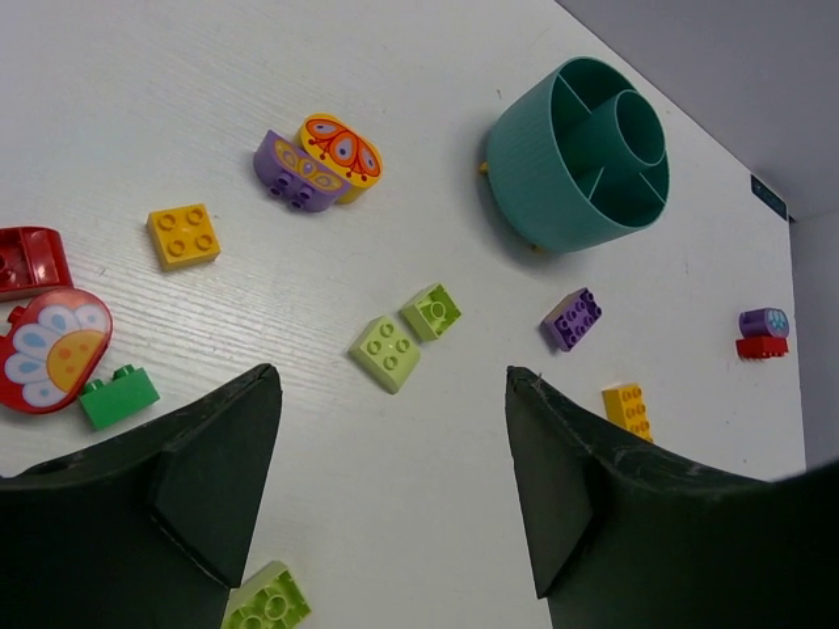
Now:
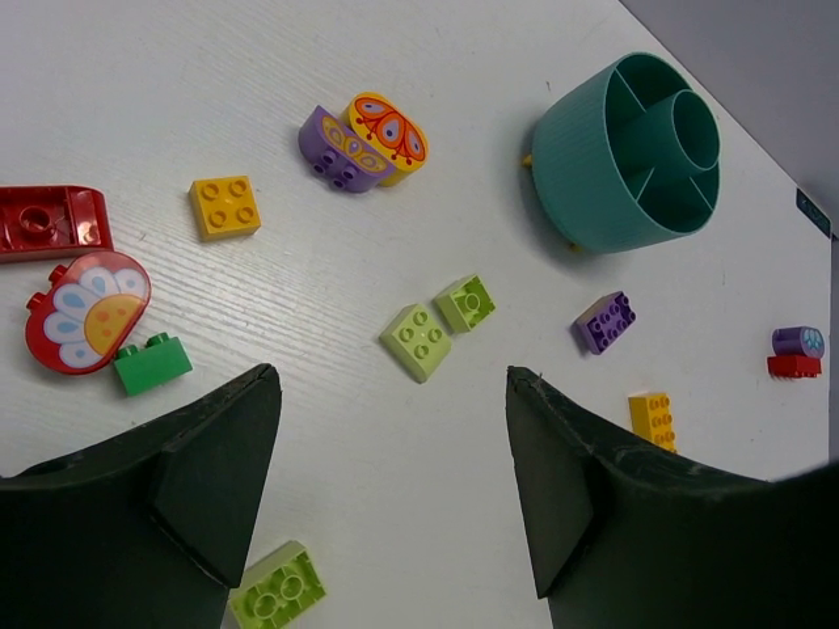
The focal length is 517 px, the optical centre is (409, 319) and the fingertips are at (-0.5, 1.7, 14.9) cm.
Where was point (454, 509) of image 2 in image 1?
[436, 516]
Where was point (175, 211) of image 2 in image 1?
[134, 244]
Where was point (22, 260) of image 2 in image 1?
out of view
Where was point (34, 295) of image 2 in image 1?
out of view
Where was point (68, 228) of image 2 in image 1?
[25, 269]
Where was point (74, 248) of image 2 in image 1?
[31, 288]
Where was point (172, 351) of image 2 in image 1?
[138, 382]
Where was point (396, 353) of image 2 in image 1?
[366, 366]
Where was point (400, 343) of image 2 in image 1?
[369, 356]
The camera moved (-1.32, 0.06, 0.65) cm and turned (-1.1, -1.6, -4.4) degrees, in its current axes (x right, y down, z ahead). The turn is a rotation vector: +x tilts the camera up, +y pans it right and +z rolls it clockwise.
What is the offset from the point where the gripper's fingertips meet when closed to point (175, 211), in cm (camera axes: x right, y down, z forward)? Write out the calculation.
In image 1: (134, 244)
Lens distortion: small
Corrected for the turn = (134, 244) rotated by (1.1, 1.6, 4.4) degrees = (158, 215)
Shift in x = 158 - 175 = -17 px
Pixels from centre = 158 - 409 = -251 px
Depth = (focal length × move right - pixels from centre × move ahead) / shift = (517 × (-1.32) - (-251) × 0.65) / (-17) = (-682.44 - (-163.15)) / (-17) = -519.29 / (-17) = 30.5 cm
Right of the camera ≈ -14.0 cm
Down from the camera ≈ -6.4 cm
Offset = (right, down, depth) - fingertips = (-14.0, -6.4, 30.5) - (-0.5, 1.7, 14.9) = (-13.5, -8.1, 15.6) cm
Between the fingers? no
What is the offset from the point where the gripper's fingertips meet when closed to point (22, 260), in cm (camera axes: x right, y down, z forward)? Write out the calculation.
In image 1: out of view, so can't triangulate
Depth ≈ 25.4 cm
Right of the camera ≈ -19.3 cm
Down from the camera ≈ -3.0 cm
Offset = (right, down, depth) - fingertips = (-19.3, -3.0, 25.4) - (-0.5, 1.7, 14.9) = (-18.8, -4.7, 10.5) cm
Between the fingers? no
